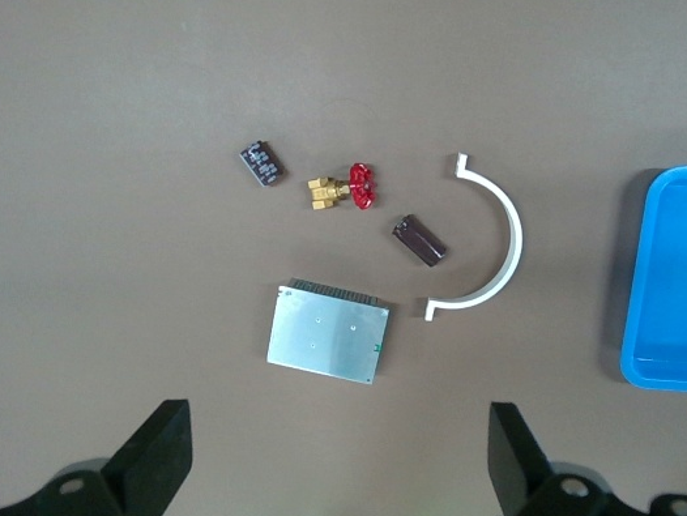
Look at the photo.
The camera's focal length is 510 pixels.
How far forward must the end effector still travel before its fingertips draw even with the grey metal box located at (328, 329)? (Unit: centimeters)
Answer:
42.2
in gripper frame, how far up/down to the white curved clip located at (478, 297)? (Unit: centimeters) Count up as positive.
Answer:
-4.4
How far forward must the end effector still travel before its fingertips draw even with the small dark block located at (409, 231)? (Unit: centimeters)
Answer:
41.8
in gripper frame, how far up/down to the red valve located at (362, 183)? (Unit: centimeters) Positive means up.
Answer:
8.7
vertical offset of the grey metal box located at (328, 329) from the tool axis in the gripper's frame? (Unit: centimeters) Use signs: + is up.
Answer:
-8.2
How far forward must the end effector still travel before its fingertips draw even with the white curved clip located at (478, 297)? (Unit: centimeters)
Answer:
42.4
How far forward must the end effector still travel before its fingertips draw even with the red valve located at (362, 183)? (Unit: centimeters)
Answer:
39.7
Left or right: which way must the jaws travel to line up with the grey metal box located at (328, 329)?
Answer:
left
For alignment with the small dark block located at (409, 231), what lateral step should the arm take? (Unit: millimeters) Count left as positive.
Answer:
-53
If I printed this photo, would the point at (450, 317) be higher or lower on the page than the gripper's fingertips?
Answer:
higher
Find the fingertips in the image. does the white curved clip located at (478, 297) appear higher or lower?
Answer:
higher
